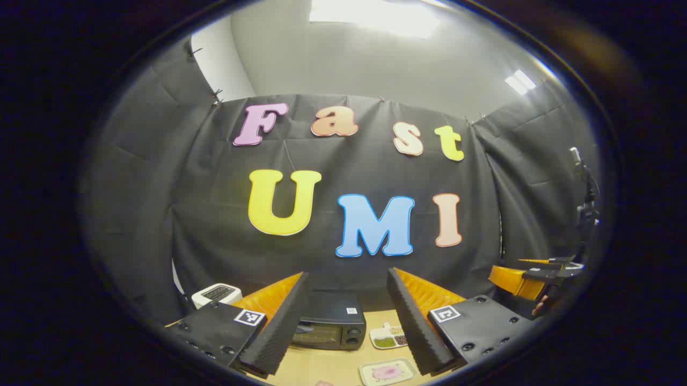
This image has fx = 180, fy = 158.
Question: Range to point (328, 154), in centimetres?
Answer: 79.2

Question: What's the distance from my viewpoint to point (324, 238), in centimetres?
Answer: 70.2

Question: Measured from the camera, is point (423, 91) farther than point (481, 170)?
Answer: yes

Question: Compute the norm of the vector from point (443, 202) to point (254, 141). Report lengths in centimetres.
Answer: 103.4

Question: Measured from the camera, is point (254, 141) farther than point (301, 81)?
Answer: no

Question: depth of point (443, 202)
Report lengths in centimetres.
Answer: 75.9

Question: Distance from point (324, 238) to point (481, 170), in centimetres?
Answer: 98.7

